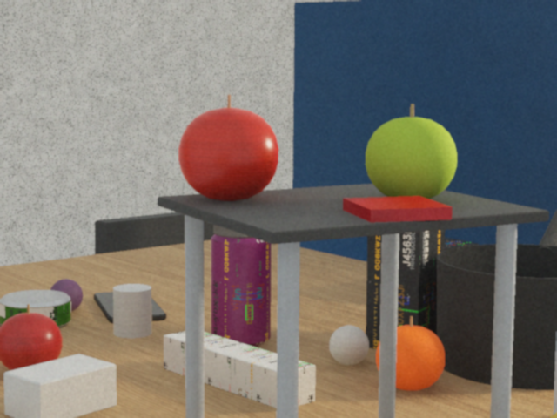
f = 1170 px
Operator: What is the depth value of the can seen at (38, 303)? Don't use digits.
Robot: One hundred thirty-nine centimetres
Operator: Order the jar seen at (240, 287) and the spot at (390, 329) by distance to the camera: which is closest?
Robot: The spot at (390, 329)
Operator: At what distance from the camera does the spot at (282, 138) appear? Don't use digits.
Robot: Five hundred five centimetres
